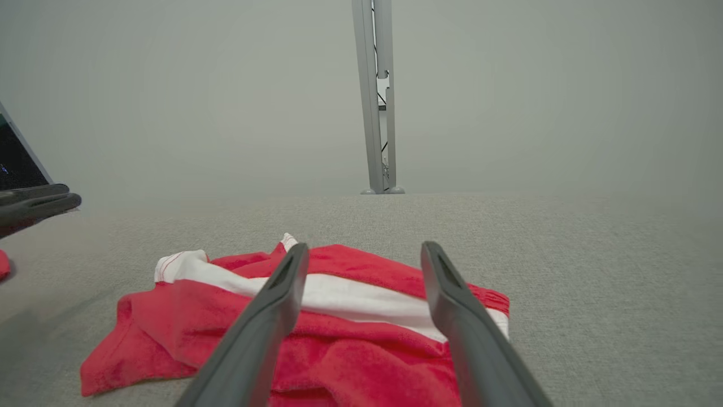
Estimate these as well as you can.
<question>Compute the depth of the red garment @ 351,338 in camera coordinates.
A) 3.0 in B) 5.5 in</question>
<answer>B)</answer>
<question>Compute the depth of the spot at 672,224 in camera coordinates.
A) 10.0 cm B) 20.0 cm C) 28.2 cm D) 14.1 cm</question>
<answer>C)</answer>
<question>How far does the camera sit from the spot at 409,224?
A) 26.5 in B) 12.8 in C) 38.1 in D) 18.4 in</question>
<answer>B)</answer>
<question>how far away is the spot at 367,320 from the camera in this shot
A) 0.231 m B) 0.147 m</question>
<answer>B)</answer>
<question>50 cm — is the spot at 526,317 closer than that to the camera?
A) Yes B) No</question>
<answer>A)</answer>
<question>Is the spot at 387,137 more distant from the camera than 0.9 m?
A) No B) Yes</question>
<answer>A)</answer>
